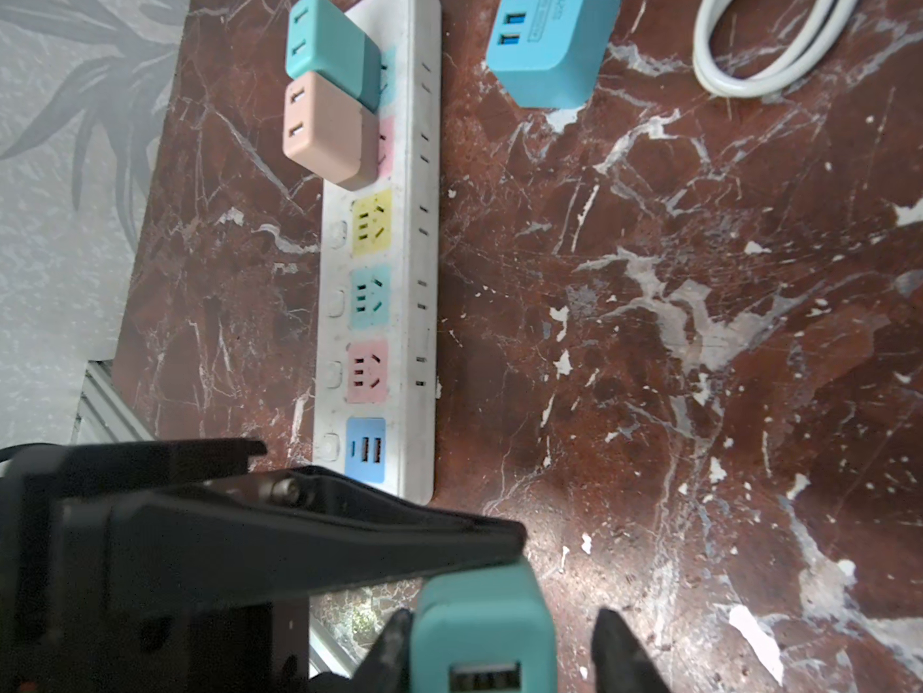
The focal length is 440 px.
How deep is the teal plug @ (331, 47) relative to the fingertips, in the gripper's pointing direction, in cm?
roughly 23.0 cm
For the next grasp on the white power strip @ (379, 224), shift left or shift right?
left
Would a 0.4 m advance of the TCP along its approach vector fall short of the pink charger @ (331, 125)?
no
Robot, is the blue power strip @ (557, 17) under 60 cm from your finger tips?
yes
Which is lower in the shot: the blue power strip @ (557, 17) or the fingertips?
the fingertips
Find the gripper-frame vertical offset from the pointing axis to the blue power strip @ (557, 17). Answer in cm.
13.4 cm up
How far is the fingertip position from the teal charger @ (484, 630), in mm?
roughly 21 mm
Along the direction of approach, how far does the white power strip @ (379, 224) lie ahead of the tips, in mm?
roughly 213 mm
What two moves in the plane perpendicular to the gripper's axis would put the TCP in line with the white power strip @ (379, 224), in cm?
6.8 cm left, 4.4 cm up
